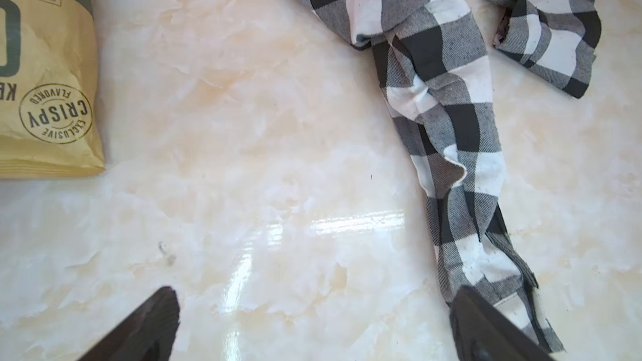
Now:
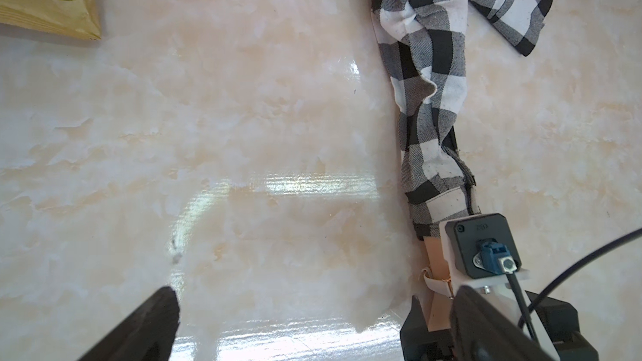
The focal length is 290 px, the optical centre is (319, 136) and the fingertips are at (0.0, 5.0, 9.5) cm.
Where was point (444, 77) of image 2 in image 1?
[474, 154]
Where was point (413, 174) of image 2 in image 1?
[451, 280]
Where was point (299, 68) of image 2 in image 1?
[306, 161]
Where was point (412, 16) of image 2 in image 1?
[424, 90]
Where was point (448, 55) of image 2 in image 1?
[474, 131]
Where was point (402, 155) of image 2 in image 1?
[436, 251]
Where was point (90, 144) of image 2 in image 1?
[97, 281]
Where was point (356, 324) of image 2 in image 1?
out of view
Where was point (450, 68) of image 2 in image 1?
[479, 144]
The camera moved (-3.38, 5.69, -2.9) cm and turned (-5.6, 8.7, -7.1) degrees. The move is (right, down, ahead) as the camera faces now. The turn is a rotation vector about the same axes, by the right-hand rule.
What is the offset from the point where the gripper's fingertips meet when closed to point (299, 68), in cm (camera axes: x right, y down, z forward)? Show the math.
In image 1: (306, 161)
Lens distortion: small, but non-square pixels can throw off triangulation
Depth ≈ 29.7 cm
Right of the camera ≈ -2.0 cm
Down from the camera ≈ -6.5 cm
Offset = (right, down, depth) − fingertips = (-2.0, -6.5, 29.7) − (0.0, 5.0, 9.5) = (-2.0, -11.5, 20.2) cm
Would the fingertips close on that exact spot? no
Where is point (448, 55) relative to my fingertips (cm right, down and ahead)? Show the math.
In image 1: (474, 131)
Lens distortion: small, but non-square pixels can throw off triangulation
Depth ≈ 26.8 cm
Right of the camera ≈ 12.0 cm
Down from the camera ≈ -7.0 cm
Offset = (right, down, depth) − fingertips = (12.0, -7.0, 26.8) − (0.0, 5.0, 9.5) = (12.0, -12.0, 17.3) cm
Would the fingertips close on that exact spot? no
